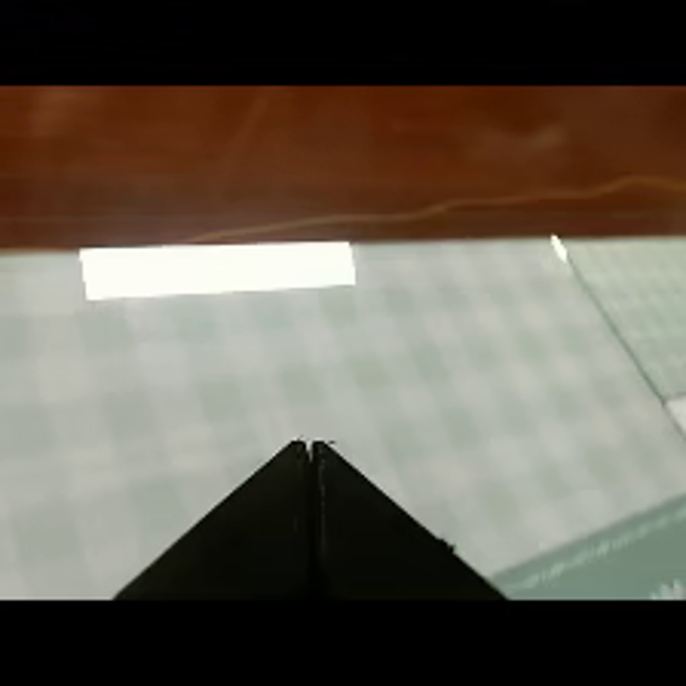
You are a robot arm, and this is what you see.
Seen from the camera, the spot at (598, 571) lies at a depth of 676 mm.
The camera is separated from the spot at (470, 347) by 753 mm.
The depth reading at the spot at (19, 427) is 503 mm.
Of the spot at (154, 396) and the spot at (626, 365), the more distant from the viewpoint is the spot at (626, 365).
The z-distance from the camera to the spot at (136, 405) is 551 mm.
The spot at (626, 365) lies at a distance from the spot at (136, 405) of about 587 mm.
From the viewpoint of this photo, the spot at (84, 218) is 616 mm away.
